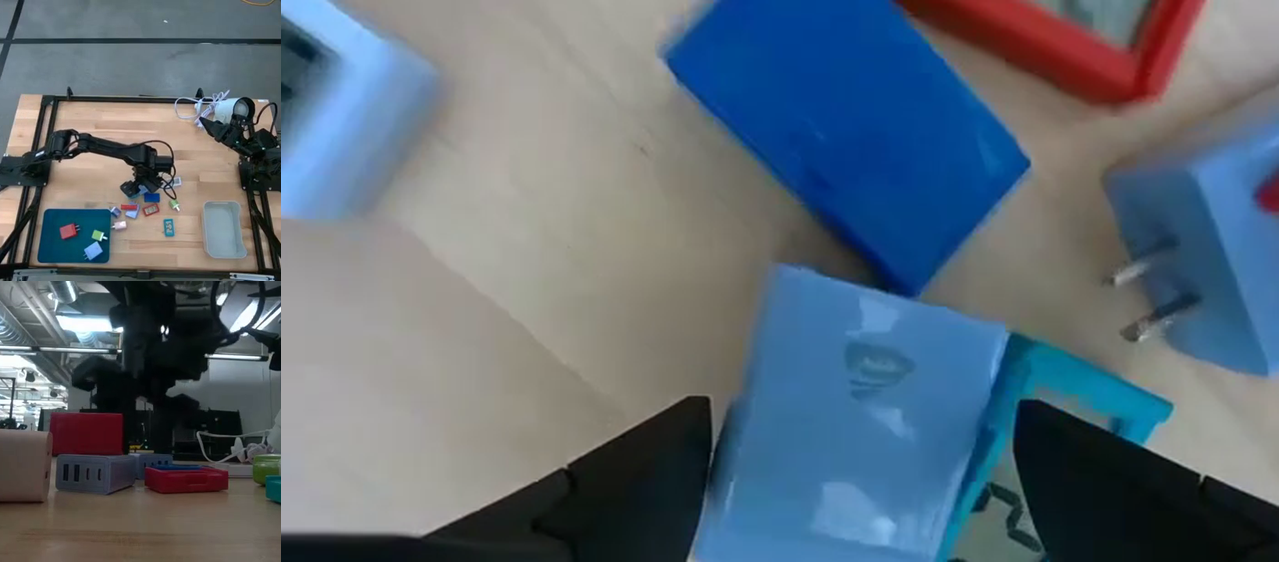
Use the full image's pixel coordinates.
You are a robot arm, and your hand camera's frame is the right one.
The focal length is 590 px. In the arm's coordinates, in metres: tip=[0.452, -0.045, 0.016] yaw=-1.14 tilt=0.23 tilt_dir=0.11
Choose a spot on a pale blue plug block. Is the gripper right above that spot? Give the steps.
Pale blue plug block: pixel (847, 453)
Spot straight below the gripper: (861, 422)
Offset right in the picture ≈ -0.004 m
Offset up in the picture ≈ -0.001 m
Picture right, in the arm's axes = (cos(yaw), sin(yaw)) = (cos(-1.14), sin(-1.14)) = (0.418, -0.909)
Picture up, in the arm's axes = (-sin(yaw), cos(yaw)) = (0.909, 0.418)
Move = offset right × picture right + offset up × picture up = -0.004 × (0.418, -0.909) + (-0.001) × (0.909, 0.418) = (-0.003, 0.003) m
New position = tip + move = (0.452, -0.045) + (-0.003, 0.003) = (0.449, -0.042) m
Length of the move = √((-0.003)² + 0.003²) = 0.004 m
Lined up (within 0.02 m)? 0.004 < 0.02, so yes
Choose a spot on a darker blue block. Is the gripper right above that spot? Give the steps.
Darker blue block: pixel (847, 132)
Spot straight below the gripper: (861, 422)
Offset right in the picture ≈ -0.002 m
Offset up in the picture ≈ 0.053 m
Picture right, in the arm's axes = (cos(yaw), sin(yaw)) = (cos(-1.14), sin(-1.14)) = (0.418, -0.909)
Picture up, in the arm's axes = (-sin(yaw), cos(yaw)) = (0.909, 0.418)
Move = offset right × picture right + offset up × picture up = -0.002 × (0.418, -0.909) + 0.053 × (0.909, 0.418) = (0.047, 0.024) m
New position = tip + move = (0.452, -0.045) + (0.047, 0.024) = (0.499, -0.021) m
Length of the move = √(0.047² + 0.024²) = 0.053 m
Lined up (within 0.02 m)? 0.053 ≥ 0.02, so no
